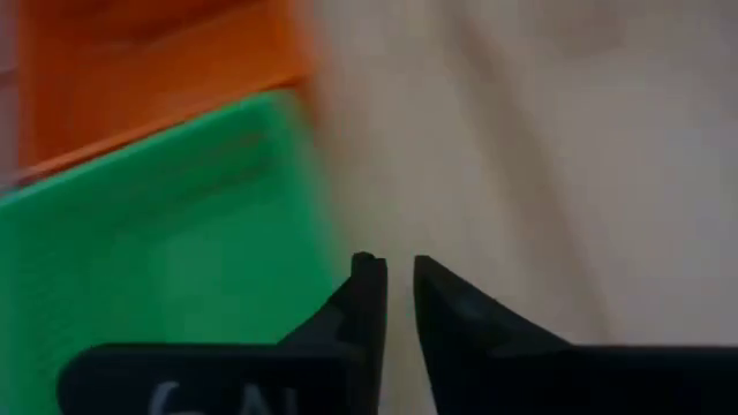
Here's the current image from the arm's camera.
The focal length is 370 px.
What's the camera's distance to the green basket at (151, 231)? The green basket at (151, 231) sits about 230 millimetres away.
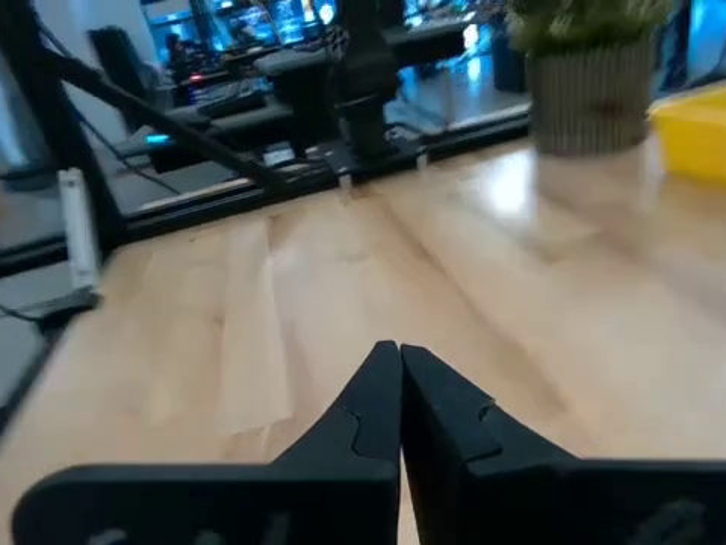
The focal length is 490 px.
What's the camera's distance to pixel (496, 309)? Pixel (496, 309) sits about 339 millimetres away.
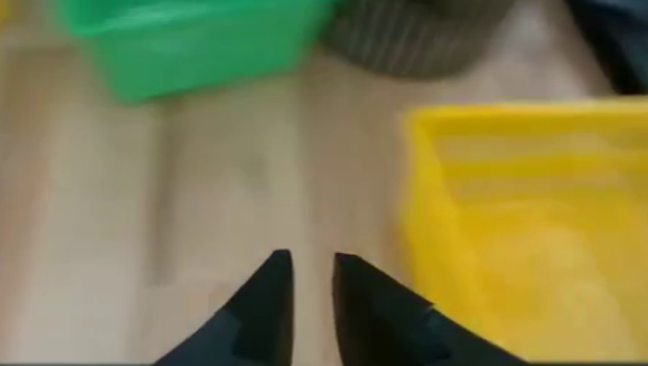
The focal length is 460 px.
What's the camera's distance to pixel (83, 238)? Pixel (83, 238) sits about 176 millimetres away.
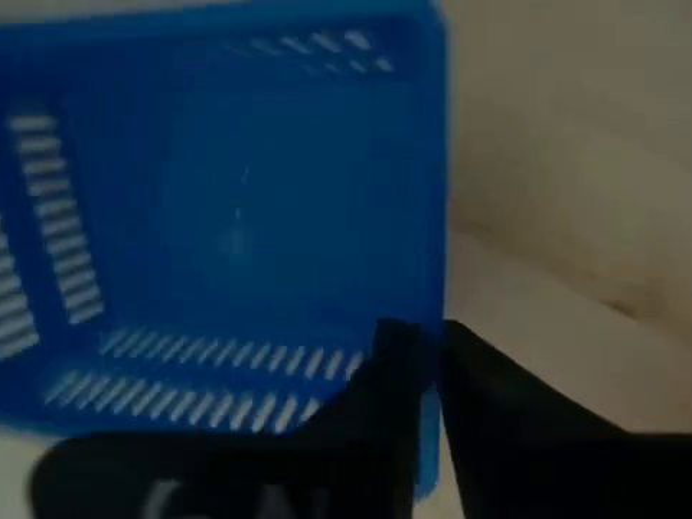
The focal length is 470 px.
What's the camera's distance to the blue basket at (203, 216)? The blue basket at (203, 216) sits about 179 millimetres away.
